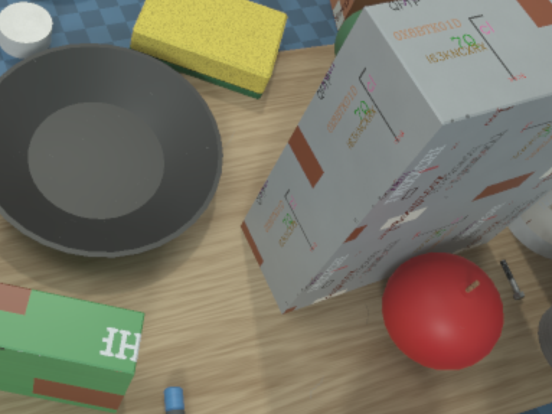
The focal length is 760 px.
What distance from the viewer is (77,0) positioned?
20.58 inches

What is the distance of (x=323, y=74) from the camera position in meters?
0.554

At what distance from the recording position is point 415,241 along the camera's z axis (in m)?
0.435

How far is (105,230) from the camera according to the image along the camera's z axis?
436 mm

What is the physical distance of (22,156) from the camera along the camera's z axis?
445 millimetres

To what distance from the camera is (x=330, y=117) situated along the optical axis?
352 millimetres

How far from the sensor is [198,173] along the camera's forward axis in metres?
0.464

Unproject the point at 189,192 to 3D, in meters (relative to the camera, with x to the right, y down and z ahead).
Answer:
(-0.052, -0.009, 0.456)

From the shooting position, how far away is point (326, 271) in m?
0.409

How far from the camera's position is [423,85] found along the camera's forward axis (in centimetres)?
29.4
